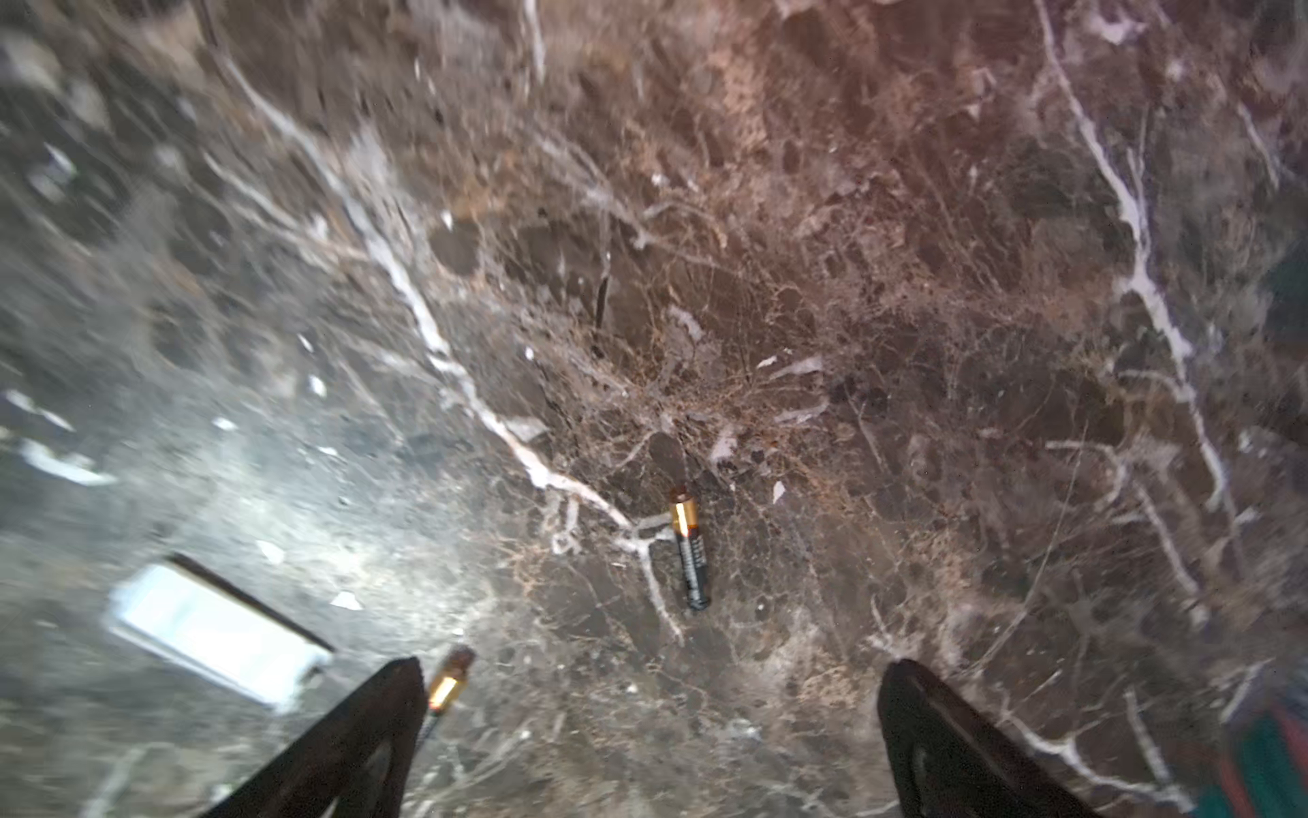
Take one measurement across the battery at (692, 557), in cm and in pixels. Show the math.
True span ≈ 5.0 cm
Endpoints: (679, 486), (702, 610)
Apparent span = √((702 - 679)² + (610 - 486)²) = 126 px
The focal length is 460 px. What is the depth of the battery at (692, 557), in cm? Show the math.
Depth = focal length · true span / apparent span = 460 · 5.0 / 126 = 18.3 cm
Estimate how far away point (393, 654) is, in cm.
16.6
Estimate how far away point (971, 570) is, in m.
0.217
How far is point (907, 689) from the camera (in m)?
0.082
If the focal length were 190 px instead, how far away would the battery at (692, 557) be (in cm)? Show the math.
Depth = focal length · true span / apparent span = 190 · 5.0 / 126 = 7.5 cm
